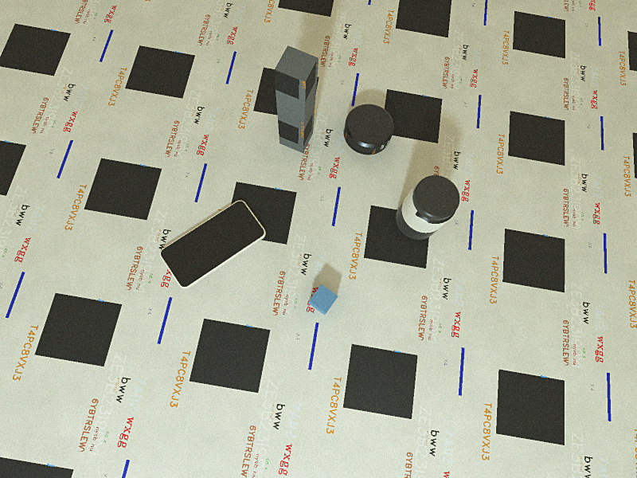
1. I'd like the distance from the camera to the cube at (322, 299). (in cm)
Roughly 63.8 cm
2. Can you tell how far the box at (295, 97) is from the camera (cm)?
Roughly 58.7 cm
3. How much distance separates the camera from the phone at (212, 244) (cm)?
Roughly 67.7 cm
4. how far away is the spot at (631, 30) from the box at (295, 97)
(in cm)
Roughly 75.1 cm
5. checking depth order, the can at (368, 129) or the spot at (631, 30) nearer the camera?
The can at (368, 129)
6. what depth is the spot at (450, 190) at
(in cm)
Roughly 61.0 cm
7. Roughly how far is the spot at (384, 359) from the phone at (212, 244) in the actual scene (cm)?
Roughly 32.8 cm
